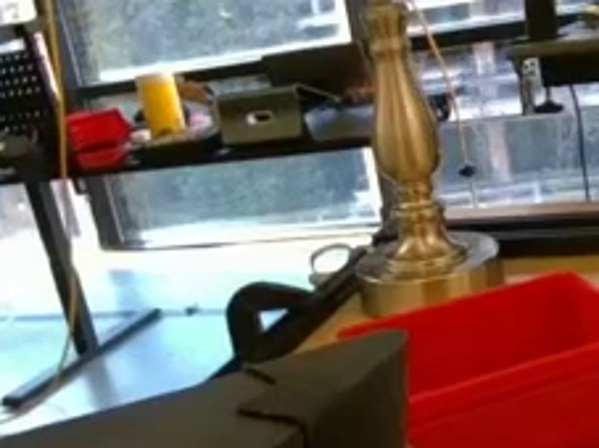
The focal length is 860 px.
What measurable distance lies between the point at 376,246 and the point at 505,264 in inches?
4.67

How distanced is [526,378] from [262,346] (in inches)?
11.01

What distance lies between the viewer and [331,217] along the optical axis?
3479 mm

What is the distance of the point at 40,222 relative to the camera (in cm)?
257.8

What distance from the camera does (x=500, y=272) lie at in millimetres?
695

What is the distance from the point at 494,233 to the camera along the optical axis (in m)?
0.795

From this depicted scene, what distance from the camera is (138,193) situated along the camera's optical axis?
12.459ft

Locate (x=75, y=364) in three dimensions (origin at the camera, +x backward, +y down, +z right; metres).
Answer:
(-2.744, 0.430, -0.664)

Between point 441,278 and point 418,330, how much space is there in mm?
155

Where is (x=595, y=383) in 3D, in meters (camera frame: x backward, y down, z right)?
(-0.433, 0.084, 0.156)

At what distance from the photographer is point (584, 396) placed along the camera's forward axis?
0.433 meters

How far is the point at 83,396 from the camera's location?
255.6 cm

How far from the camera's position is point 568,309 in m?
0.516

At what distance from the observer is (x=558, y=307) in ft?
1.700

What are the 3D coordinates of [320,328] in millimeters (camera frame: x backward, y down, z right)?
(-687, 83, 20)
